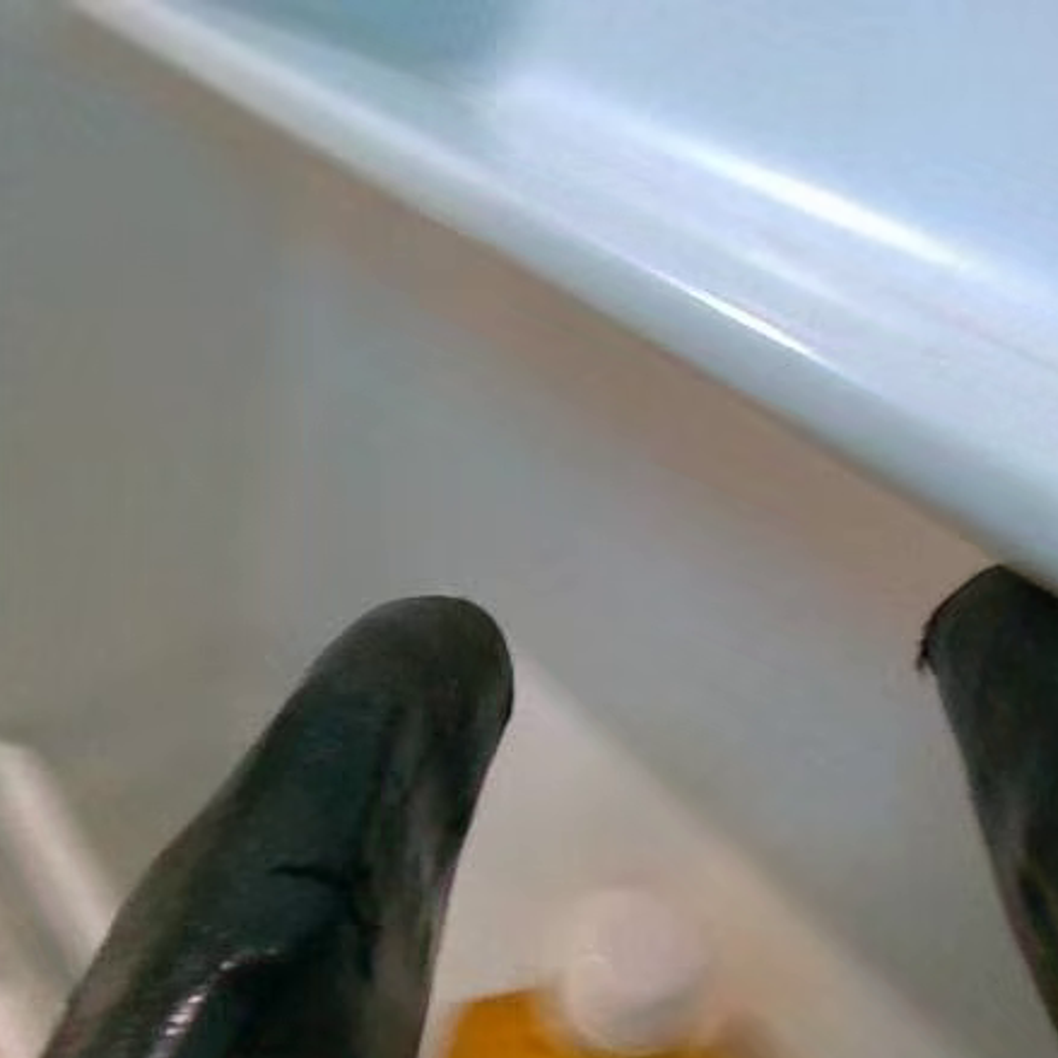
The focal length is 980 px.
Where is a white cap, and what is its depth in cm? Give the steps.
Location: (637, 957)
Opposite edges: (619, 1055), (648, 896)
Apparent span = sqrt((648 - 619)^2 + (1055 - 896)^2) = 162 px
True span ≈ 3.1 cm
Distance from the camera = focal length * true span / apparent span = 980 * 3.1 / 162 = 18.8 cm
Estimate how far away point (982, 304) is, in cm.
13.2
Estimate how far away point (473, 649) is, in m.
0.091
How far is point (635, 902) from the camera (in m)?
0.208
